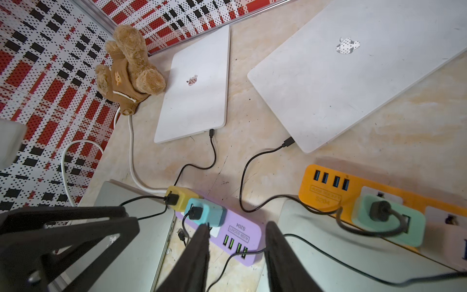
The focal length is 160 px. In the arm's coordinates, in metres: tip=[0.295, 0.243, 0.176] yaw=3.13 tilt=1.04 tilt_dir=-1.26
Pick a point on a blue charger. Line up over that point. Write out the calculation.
Blue charger: pixel (205, 211)
Going straight down, the gripper lands at: (290, 238)
Error right in the image ≈ -0.091 m
Error up in the image ≈ 0.029 m
Image right, in the arm's axes = (cos(yaw), sin(yaw)) = (cos(3.13), sin(3.13)) = (-1.000, 0.012)
Image up, in the arm's axes = (-sin(yaw), cos(yaw)) = (-0.012, -1.000)
Move = error right * image right + error up * image up = -0.091 * (-1.000, 0.012) + 0.029 * (-0.012, -1.000) = (0.091, -0.030) m
Goal = tip + move = (0.295, 0.243) + (0.091, -0.030) = (0.386, 0.213) m
Length of the move = sqrt(0.091^2 + (-0.030)^2) = 0.096 m
Lined up before moving (within 0.02 m)? 0.096 >= 0.02, so no
